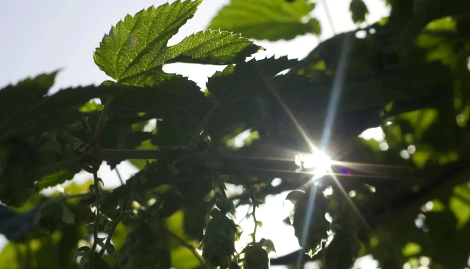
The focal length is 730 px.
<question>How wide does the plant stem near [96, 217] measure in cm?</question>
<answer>0.2 centimetres</answer>
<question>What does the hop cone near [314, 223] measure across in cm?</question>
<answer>2.1 centimetres</answer>
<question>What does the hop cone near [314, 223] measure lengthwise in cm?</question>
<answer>3.7 centimetres</answer>
